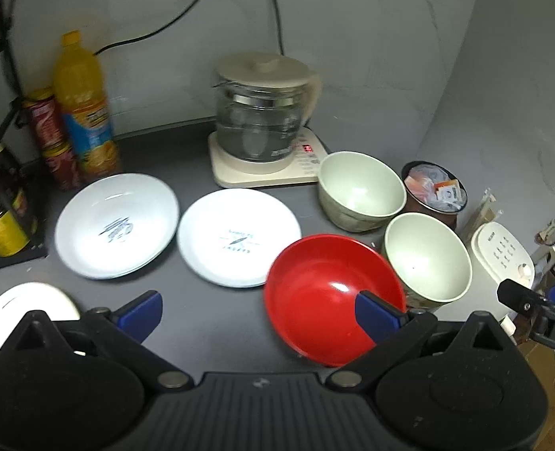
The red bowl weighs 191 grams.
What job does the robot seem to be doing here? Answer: Possibly handling or sorting dishes
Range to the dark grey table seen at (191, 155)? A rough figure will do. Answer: 555 millimeters
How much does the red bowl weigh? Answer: The red bowl weighs 191 grams.
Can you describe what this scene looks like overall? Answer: A grey tabletop holds white plates, a red bowl, two pale green bowls and a clear appliance with a beige base and lid. Bottles and cans stand along the left side. Black gripper fingers with blue inner pads reach in from the bottom edge.
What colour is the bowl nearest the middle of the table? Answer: The bowl is red.
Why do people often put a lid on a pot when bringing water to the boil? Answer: A lid keeps heat in, so the water boils sooner.
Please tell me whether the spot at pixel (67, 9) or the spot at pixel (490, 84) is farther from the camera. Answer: The spot at pixel (490, 84)
